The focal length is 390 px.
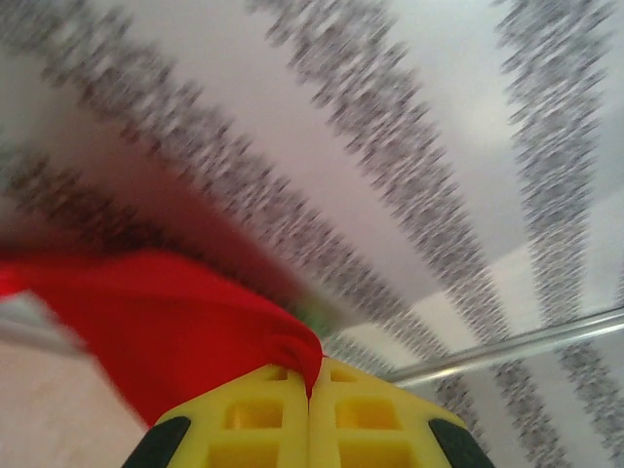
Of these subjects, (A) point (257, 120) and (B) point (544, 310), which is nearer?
(A) point (257, 120)

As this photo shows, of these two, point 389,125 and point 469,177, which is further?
point 469,177

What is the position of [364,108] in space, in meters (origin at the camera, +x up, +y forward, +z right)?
(0.101, 0.302, 0.046)

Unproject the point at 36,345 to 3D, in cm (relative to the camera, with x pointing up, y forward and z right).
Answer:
(-13.3, 46.4, -32.9)

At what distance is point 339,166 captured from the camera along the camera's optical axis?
35.2 cm

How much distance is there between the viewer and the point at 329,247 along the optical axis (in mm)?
459

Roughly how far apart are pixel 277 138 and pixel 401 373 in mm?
781

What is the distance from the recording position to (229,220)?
1.287ft

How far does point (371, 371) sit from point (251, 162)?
73.4 cm

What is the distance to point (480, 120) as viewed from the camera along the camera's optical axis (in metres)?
0.330

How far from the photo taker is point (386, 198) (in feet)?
1.312

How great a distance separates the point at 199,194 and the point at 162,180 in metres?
0.035

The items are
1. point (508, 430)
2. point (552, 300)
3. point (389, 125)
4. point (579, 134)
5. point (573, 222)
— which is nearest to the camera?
point (389, 125)

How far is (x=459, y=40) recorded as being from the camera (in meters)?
0.266

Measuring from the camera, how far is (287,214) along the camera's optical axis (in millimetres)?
397

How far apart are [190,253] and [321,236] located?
5.83 inches

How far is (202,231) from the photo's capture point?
0.401 metres

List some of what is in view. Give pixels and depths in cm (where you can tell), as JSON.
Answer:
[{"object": "blurred striped wall", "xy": [390, 147], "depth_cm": 34.2}, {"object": "pale tabletop", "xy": [44, 423], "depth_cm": 43.8}, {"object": "inside-out t-shirt", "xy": [175, 322]}, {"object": "thin metal rod", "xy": [526, 341], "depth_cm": 82.5}]
